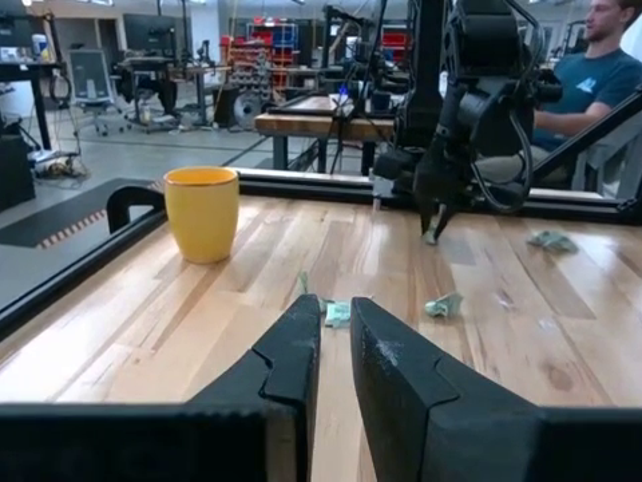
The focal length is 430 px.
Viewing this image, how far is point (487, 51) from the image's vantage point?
1.526 feet

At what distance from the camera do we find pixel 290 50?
4.605 m

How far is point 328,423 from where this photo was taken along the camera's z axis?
300mm

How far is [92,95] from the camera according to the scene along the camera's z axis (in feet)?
15.687

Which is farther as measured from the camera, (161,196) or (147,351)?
(161,196)

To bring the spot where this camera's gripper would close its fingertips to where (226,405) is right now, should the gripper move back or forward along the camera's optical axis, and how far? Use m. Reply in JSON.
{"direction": "back", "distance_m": 0.052}

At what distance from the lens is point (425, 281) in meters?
0.499

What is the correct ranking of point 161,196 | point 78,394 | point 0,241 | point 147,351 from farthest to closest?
1. point 0,241
2. point 161,196
3. point 147,351
4. point 78,394

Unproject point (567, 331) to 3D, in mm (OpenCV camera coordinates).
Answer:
(233, 86, 418)

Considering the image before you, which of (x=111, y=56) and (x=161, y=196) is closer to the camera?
(x=161, y=196)

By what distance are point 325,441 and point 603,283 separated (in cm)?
40.3

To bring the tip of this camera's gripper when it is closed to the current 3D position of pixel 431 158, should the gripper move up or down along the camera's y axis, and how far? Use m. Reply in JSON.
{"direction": "up", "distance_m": 0.116}

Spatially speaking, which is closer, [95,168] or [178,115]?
[95,168]

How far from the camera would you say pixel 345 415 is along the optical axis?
30.8cm

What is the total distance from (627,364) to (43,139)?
4860 mm

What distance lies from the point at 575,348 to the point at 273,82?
4.703m

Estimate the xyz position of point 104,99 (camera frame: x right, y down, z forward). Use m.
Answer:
(-2.471, -1.611, 4.819)

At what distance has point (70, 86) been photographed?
4.212 meters

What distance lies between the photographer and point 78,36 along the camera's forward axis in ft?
15.414

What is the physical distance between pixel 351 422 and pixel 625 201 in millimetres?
629

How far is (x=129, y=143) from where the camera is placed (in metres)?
4.797

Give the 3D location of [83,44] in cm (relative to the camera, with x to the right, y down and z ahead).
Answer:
(-269.6, -222.2, 476.6)

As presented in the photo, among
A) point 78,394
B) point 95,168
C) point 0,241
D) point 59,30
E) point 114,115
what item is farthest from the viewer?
point 114,115

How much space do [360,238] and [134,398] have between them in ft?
1.235

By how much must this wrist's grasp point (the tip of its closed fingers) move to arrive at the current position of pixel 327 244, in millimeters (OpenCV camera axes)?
(2, -15, 479)

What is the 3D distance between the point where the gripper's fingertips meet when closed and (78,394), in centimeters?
29.0

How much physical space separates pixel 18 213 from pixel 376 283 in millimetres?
3511
